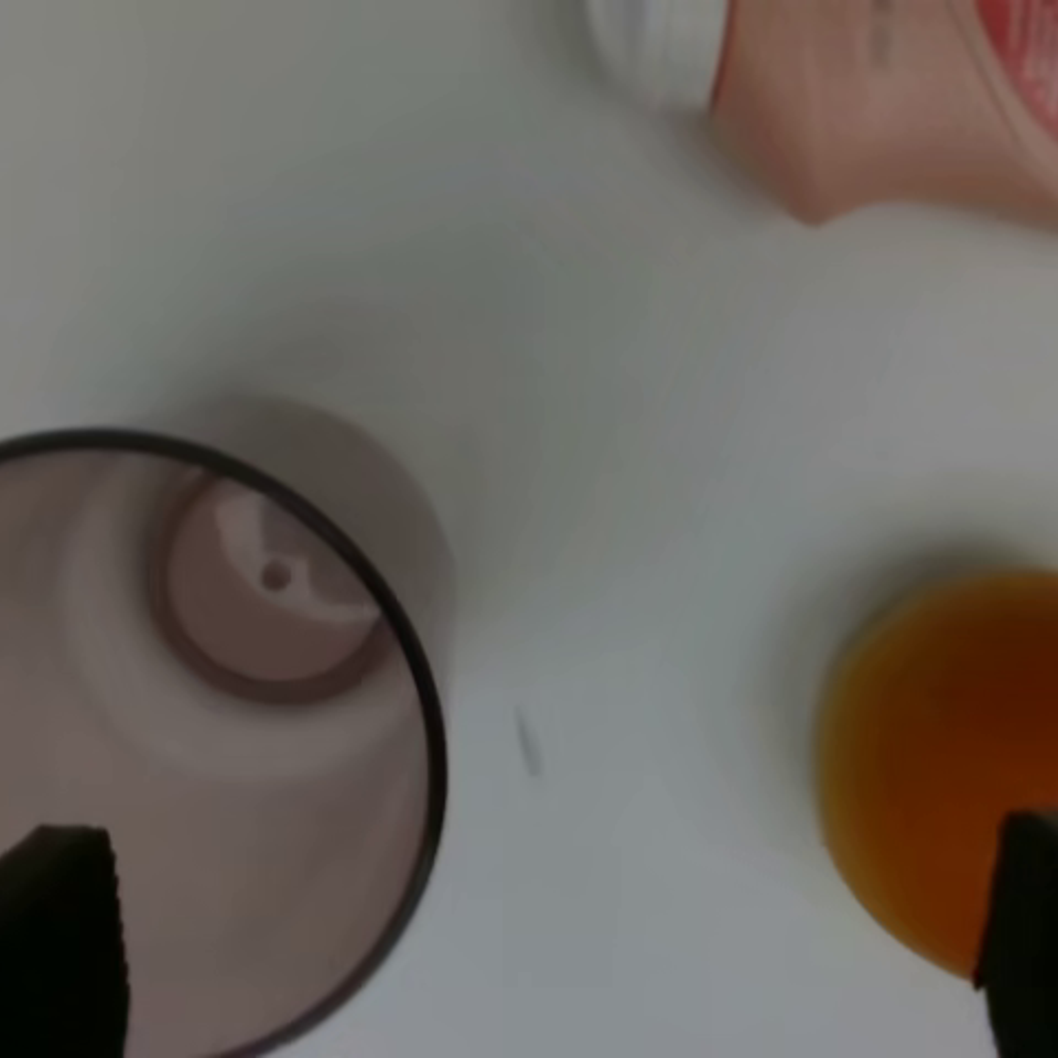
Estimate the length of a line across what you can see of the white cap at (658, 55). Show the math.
Real size ≈ 1.9 cm
Opposite edges: (602, 55), (721, 55)
Size in the image = 721 - 602 = 119 px
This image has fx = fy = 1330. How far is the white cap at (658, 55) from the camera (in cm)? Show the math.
Distance = focal length · real size / size in the image = 1330 · 1.9 / 119 = 21.2 cm
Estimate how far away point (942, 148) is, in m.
0.200
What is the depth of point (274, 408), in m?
0.240
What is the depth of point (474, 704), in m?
0.248
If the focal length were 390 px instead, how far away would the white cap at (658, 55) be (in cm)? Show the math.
Distance = focal length · real size / size in the image = 390 · 1.9 / 119 = 6.2 cm
